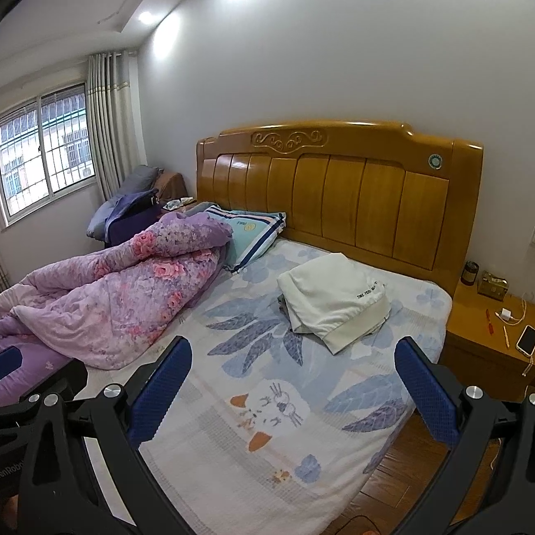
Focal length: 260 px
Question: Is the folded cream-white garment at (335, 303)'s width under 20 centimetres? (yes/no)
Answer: No.

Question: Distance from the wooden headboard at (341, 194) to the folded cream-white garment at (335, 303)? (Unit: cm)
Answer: 49.6 centimetres.

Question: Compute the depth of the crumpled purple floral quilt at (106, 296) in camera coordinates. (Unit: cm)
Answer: 77.8 centimetres.

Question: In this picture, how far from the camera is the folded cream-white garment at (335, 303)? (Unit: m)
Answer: 0.780 metres.

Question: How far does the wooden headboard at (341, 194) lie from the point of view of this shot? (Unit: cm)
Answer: 103.0 centimetres.

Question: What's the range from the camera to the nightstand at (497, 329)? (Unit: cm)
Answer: 68.1 centimetres.

